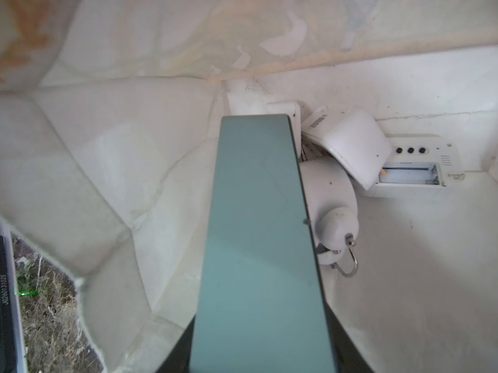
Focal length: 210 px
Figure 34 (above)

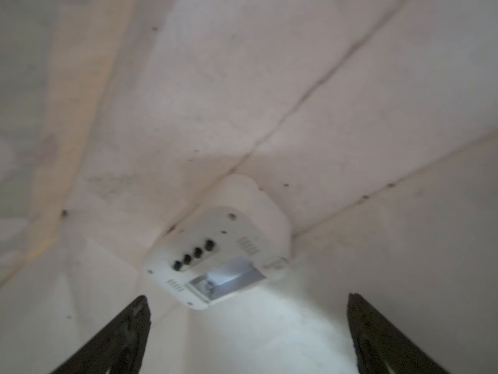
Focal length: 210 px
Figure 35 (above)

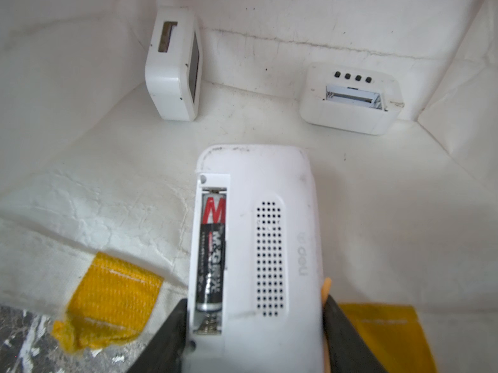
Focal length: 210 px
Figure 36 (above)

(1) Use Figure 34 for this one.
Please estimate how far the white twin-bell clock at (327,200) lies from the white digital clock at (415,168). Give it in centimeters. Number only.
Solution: 9.8
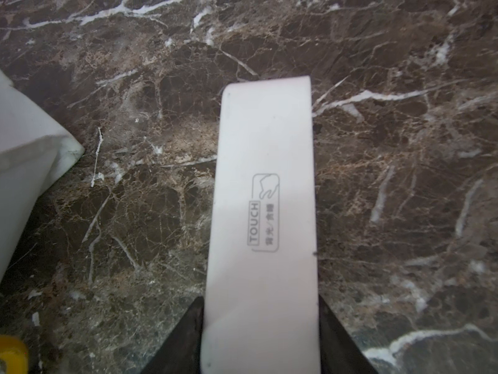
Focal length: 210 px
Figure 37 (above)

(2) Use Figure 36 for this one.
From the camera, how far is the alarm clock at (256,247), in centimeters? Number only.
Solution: 8.2
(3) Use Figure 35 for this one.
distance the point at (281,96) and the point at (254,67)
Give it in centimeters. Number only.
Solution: 1.7
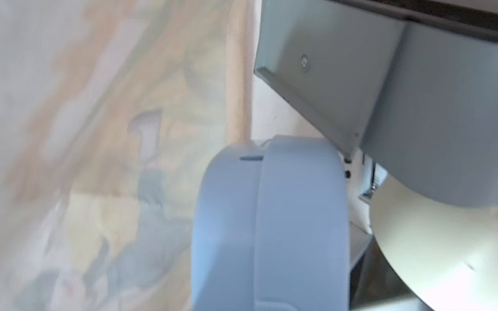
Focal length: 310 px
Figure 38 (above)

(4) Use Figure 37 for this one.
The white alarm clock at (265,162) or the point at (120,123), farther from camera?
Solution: point at (120,123)
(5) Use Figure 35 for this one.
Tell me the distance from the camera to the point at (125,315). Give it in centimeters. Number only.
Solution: 7.9
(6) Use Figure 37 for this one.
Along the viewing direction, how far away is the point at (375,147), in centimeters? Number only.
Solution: 15.8
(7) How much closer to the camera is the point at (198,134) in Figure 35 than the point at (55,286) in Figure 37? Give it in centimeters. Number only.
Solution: 7.3
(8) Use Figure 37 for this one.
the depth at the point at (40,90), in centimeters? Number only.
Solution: 23.6
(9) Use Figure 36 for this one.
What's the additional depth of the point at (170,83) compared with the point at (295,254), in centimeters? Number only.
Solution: 7.9
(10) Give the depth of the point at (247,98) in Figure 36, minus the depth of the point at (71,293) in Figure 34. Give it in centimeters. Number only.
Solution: -6.2
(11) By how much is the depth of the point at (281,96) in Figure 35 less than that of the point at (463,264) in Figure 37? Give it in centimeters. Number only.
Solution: 3.5
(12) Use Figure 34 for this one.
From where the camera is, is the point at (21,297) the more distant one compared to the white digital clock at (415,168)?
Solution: Yes.
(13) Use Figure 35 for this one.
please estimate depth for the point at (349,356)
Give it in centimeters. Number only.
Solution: 11.0
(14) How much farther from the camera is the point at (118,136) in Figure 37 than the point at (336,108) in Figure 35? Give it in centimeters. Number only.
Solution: 10.8
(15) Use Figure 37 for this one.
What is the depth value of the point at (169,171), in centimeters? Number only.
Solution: 18.8
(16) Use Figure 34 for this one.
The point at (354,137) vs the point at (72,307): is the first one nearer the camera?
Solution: Yes.
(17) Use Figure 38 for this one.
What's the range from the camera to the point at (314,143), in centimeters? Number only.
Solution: 8.6
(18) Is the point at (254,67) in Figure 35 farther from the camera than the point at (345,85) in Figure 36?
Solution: No.
